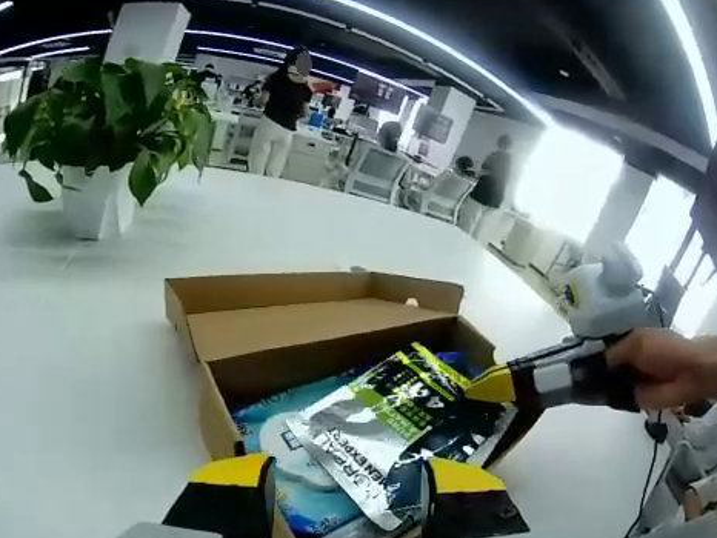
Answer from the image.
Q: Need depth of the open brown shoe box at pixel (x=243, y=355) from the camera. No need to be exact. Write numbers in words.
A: twenty centimetres
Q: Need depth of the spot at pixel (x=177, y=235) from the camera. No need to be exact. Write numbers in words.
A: forty-nine centimetres
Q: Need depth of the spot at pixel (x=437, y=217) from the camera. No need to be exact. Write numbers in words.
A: three hundred eighteen centimetres
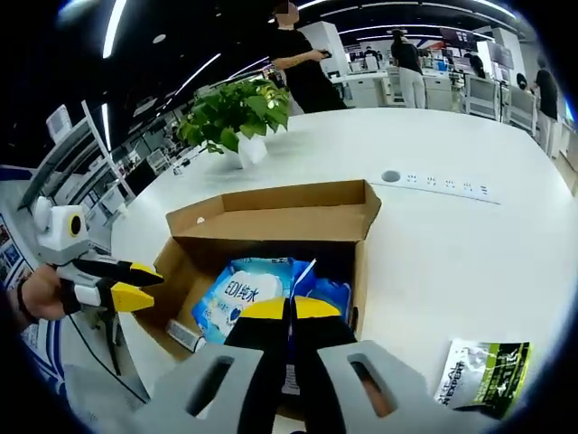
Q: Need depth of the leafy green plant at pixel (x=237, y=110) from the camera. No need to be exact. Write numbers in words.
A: forty-seven centimetres
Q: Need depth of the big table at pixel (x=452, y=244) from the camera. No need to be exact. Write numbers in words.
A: nineteen centimetres
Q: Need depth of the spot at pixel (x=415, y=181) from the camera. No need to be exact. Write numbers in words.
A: thirty-one centimetres
